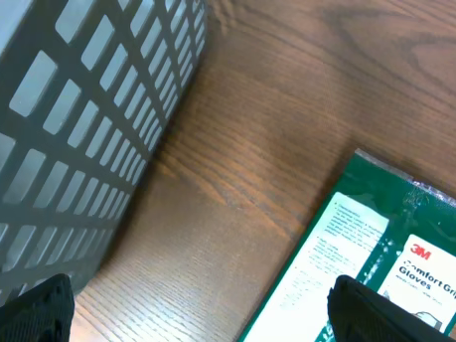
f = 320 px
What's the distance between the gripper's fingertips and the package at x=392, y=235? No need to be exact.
Something like 25 cm.
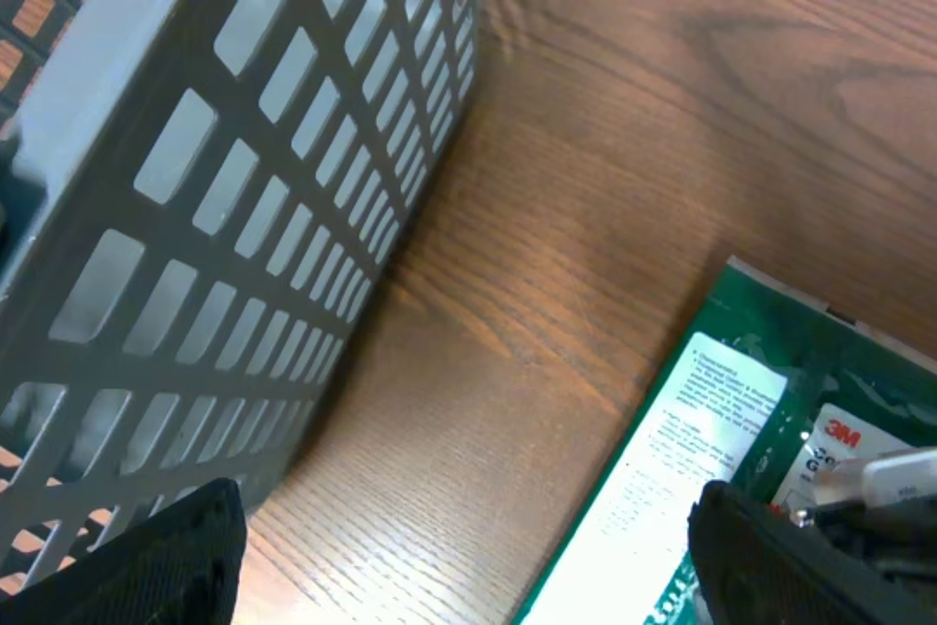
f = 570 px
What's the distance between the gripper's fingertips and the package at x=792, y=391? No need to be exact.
Something like 25 cm.
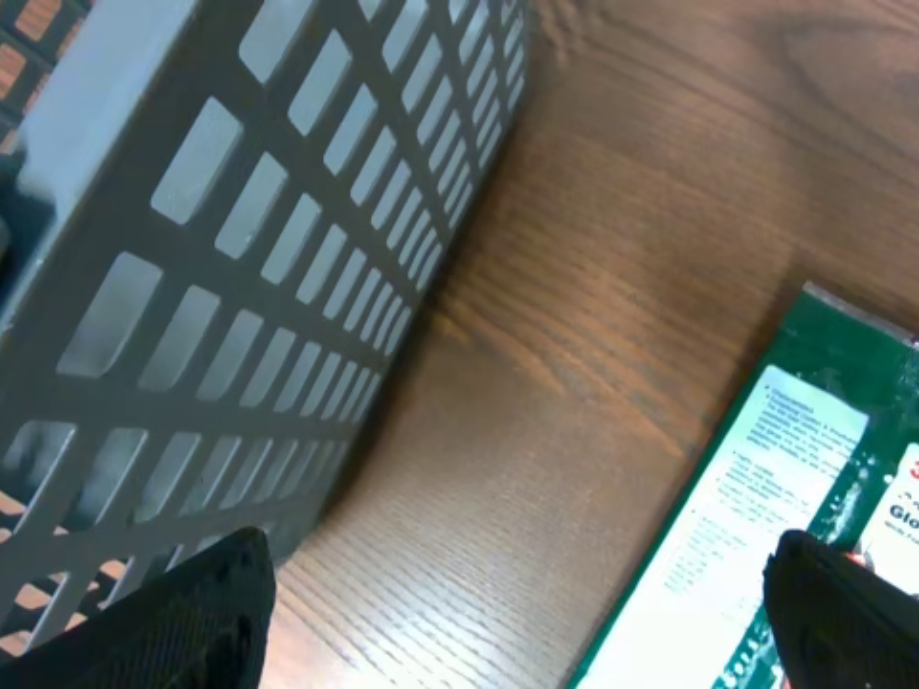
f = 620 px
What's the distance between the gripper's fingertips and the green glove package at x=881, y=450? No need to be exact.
Something like 25 cm.
